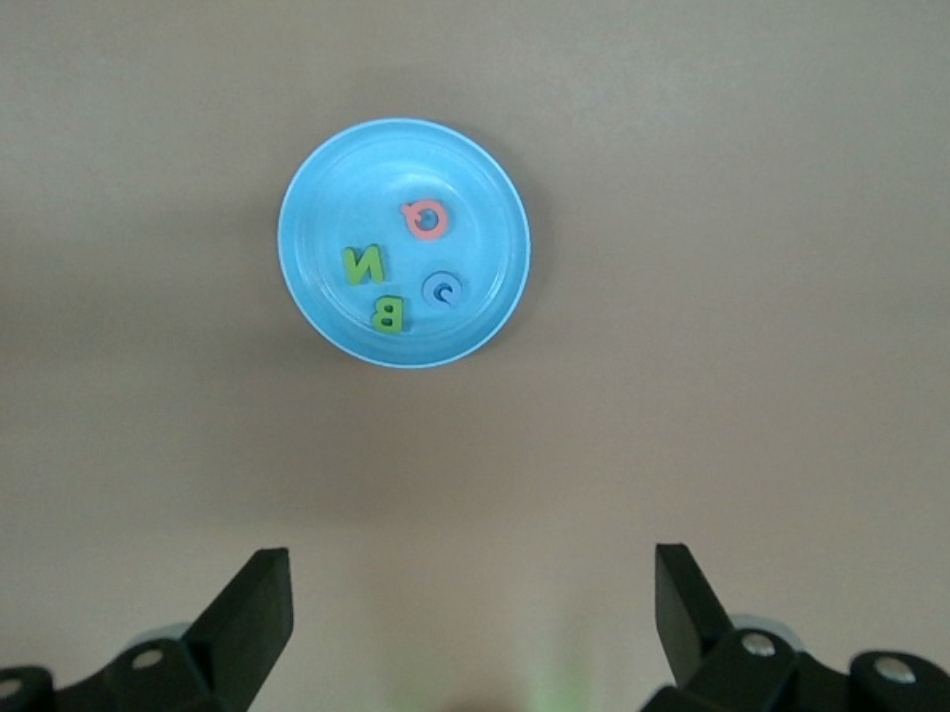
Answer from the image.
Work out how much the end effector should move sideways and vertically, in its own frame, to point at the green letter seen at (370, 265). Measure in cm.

Left: 10.2 centimeters and up: 7.5 centimeters

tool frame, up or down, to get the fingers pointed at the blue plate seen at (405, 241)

Up

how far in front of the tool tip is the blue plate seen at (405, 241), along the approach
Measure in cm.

35.3 centimeters

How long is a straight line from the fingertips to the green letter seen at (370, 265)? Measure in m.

0.372 meters

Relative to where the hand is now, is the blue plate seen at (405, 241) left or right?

Left

